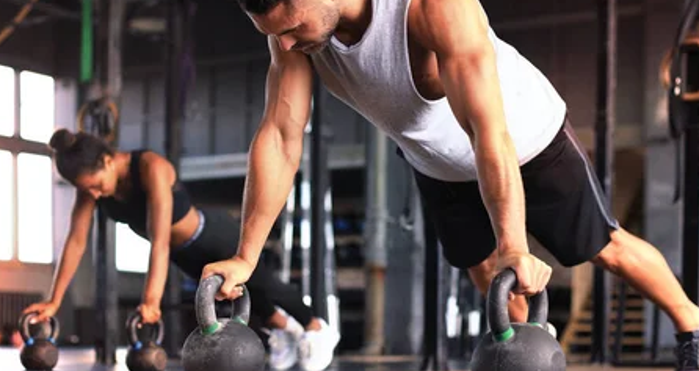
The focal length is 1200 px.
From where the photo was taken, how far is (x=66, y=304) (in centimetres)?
1273

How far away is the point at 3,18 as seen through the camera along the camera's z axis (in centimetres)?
1195

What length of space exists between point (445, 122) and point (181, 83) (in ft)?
13.5

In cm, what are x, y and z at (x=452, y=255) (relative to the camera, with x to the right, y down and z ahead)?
(23, 16, 267)

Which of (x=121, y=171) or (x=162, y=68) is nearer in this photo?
(x=121, y=171)

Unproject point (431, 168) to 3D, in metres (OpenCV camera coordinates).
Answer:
(0.17, -0.04, 2.48)

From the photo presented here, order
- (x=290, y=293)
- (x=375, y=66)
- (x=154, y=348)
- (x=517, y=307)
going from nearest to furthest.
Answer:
(x=375, y=66) → (x=517, y=307) → (x=154, y=348) → (x=290, y=293)

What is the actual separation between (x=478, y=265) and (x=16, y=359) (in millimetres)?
3542

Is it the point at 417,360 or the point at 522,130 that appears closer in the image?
the point at 522,130

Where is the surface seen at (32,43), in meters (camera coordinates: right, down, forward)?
(-3.36, -1.51, 12.64)

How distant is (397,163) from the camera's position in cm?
842

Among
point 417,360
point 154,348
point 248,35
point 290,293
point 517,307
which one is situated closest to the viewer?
point 517,307

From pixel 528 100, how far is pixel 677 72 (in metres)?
1.98

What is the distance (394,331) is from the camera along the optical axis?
851cm

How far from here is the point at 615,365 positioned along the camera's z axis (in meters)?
5.02

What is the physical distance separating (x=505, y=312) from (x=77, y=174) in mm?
2370

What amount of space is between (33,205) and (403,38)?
37.7 feet

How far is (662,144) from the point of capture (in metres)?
11.4

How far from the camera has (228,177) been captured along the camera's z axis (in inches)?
548

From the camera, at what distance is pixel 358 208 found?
15.5 metres

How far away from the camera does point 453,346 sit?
7177mm

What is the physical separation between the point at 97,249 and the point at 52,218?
8.52 metres

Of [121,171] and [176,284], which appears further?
[176,284]
